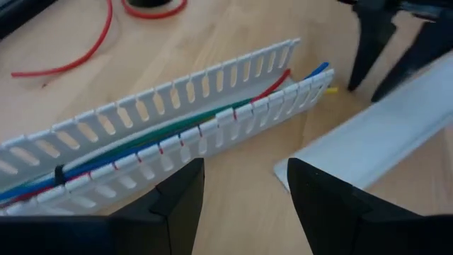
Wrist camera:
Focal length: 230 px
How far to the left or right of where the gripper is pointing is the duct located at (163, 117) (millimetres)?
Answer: 66 millimetres to the left or so.
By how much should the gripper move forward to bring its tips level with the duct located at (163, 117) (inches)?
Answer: It's 4 inches.
